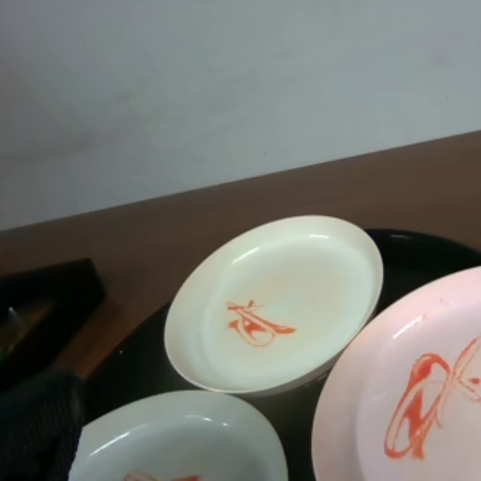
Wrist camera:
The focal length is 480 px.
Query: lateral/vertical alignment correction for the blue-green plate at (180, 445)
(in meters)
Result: left by 0.084 m; down by 0.194 m
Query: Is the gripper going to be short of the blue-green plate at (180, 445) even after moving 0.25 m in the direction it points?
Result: no
